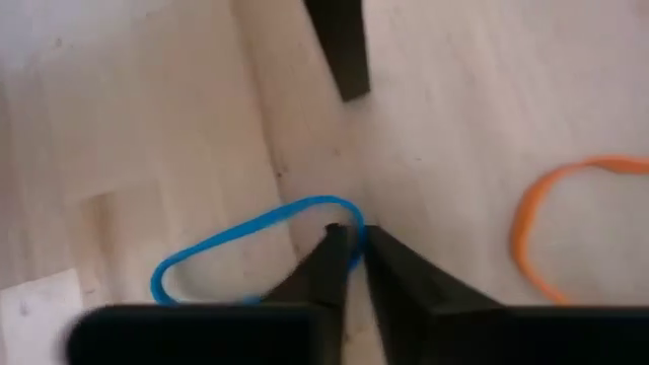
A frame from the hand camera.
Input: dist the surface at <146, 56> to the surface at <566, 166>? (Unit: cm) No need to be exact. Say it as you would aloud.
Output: fifteen centimetres
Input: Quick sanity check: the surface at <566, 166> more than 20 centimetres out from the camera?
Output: no
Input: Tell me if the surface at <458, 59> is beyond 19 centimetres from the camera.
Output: no
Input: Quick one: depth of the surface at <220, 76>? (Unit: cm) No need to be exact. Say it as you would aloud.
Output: twelve centimetres
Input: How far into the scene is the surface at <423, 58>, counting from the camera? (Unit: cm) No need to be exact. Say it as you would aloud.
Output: ten centimetres
